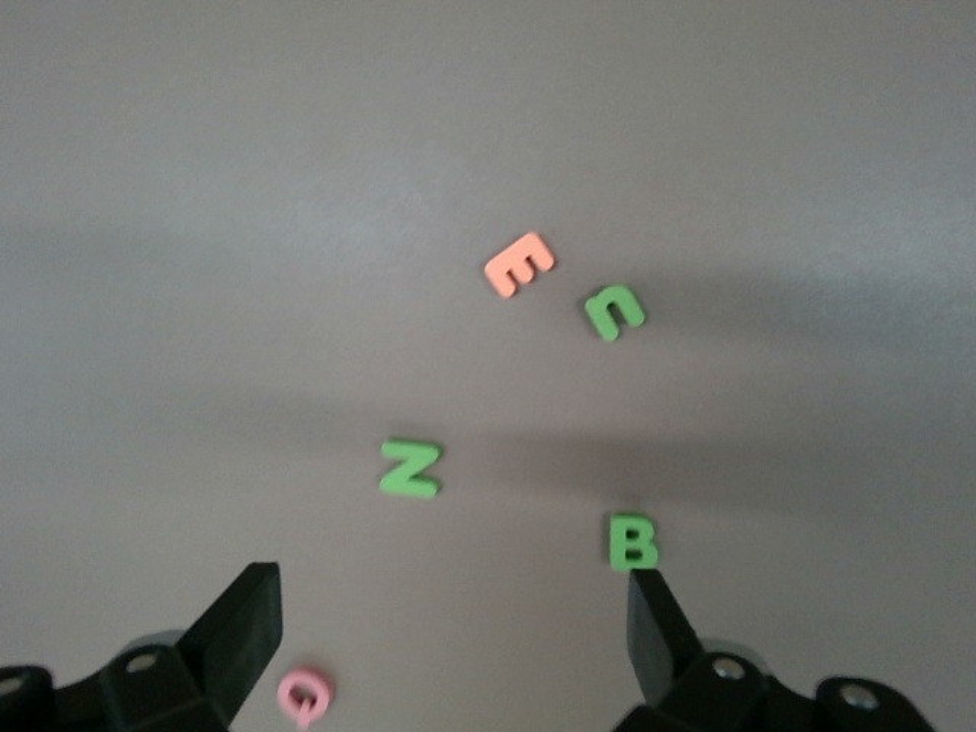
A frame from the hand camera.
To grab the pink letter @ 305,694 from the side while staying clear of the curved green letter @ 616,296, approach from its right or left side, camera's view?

left

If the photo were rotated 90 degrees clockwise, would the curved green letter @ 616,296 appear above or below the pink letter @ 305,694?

below

